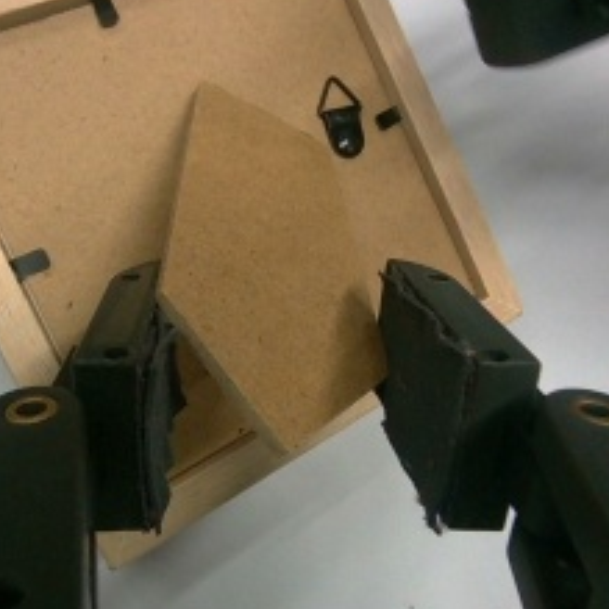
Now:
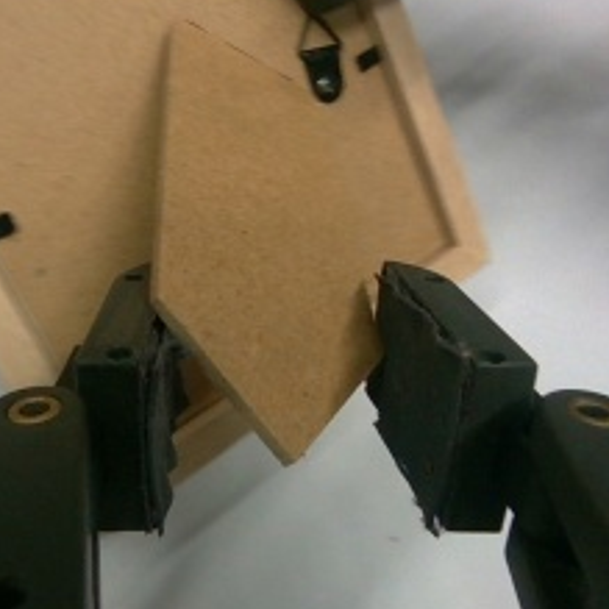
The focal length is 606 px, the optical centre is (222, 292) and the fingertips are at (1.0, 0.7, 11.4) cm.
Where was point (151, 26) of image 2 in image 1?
[180, 90]
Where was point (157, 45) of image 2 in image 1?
[184, 105]
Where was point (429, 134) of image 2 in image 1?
[450, 188]
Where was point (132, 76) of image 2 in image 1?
[160, 132]
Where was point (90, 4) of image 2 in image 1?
[126, 72]
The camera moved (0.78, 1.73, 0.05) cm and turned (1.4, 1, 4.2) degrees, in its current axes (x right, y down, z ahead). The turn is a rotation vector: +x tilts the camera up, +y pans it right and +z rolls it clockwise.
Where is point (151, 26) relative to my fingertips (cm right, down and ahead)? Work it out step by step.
Match in image 1: (180, 90)
Lens distortion: small
With the camera's turn undone = (180, 90) rotated by (-1.4, -1, -4.2) degrees = (156, 110)
Parallax in y = 110 - 26 = 84 px
Pixels from centre = 110 - 292 = -182 px
Depth = (focal length · move down - pixels from centre · move ahead) / parallax = (606 · 1.73 - (-182) · 0.05) / 84 = (1048.38 - (-9.1)) / 84 = 1057.48 / 84 = 12.6 cm
Right of the camera = (x - centre x) · depth / focal length = (151 - 222) · 12.6 / 606 = -1.5 cm
Down from the camera = (y - centre y) · depth / focal length = (26 - 292) · 12.6 / 606 = -5.5 cm
Offset = (right, down, depth) - fingertips = (-1.5, -5.5, 12.6) - (1.0, 0.7, 11.4) = (-2.5, -6.2, 1.2) cm
If I closed now, would that point be between the fingertips? no
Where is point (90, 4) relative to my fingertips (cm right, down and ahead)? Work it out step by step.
Match in image 1: (126, 72)
Lens distortion: small
With the camera's turn undone = (126, 72) rotated by (-1.4, -1, -4.2) degrees = (101, 96)
Parallax in y = 96 - 4 = 92 px
Pixels from centre = 96 - 292 = -196 px
Depth = (focal length · move down - pixels from centre · move ahead) / parallax = (606 · 1.73 - (-196) · 0.05) / 92 = (1048.38 - (-9.8)) / 92 = 1058.18 / 92 = 11.5 cm
Right of the camera = (x - centre x) · depth / focal length = (90 - 222) · 11.5 / 606 = -2.5 cm
Down from the camera = (y - centre y) · depth / focal length = (4 - 292) · 11.5 / 606 = -5.5 cm
Offset = (right, down, depth) - fingertips = (-2.5, -5.5, 11.5) - (1.0, 0.7, 11.4) = (-3.5, -6.2, 0.1) cm
If I closed now, would that point be between the fingertips? no
